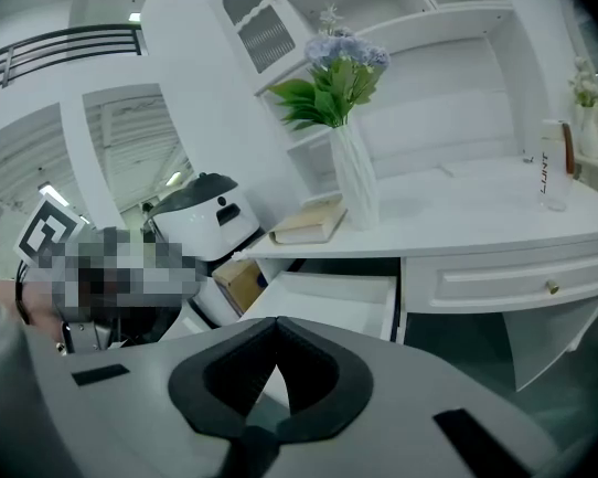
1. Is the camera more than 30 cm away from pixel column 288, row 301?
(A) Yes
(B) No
A
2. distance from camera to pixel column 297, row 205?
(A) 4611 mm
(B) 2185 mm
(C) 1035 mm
C
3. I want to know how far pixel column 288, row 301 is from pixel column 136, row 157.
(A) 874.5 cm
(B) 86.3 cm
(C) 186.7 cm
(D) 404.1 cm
D
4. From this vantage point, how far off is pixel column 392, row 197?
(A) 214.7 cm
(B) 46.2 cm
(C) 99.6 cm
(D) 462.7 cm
B
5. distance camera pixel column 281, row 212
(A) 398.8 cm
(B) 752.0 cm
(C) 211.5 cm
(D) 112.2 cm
D
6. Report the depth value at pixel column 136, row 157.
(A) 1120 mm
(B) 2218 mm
B
